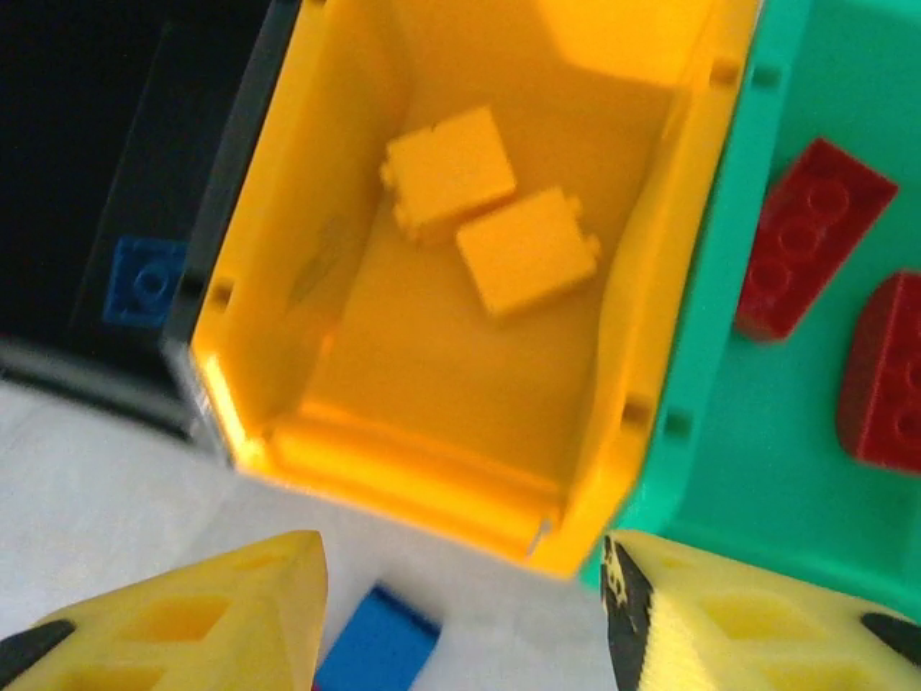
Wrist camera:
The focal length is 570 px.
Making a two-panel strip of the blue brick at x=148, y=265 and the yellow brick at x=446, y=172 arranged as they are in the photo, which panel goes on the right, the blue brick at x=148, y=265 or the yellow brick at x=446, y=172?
the yellow brick
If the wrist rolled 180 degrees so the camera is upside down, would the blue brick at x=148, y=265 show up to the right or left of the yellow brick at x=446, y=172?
right
